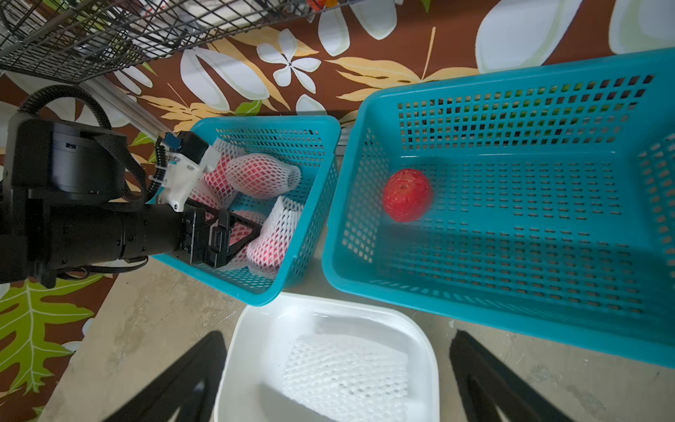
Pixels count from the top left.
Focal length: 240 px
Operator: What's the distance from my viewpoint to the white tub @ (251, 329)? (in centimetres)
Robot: Somewhere near 32.5 centimeters.
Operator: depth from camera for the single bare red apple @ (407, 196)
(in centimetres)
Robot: 30.3 centimeters.
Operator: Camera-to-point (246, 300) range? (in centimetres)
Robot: It's roughly 27.5 centimeters from the lens.
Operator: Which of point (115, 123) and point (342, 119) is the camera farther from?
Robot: Point (115, 123) is further.
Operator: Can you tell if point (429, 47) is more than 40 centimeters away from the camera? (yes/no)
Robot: No
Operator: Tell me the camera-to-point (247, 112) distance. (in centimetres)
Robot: Around 49.0 centimeters.
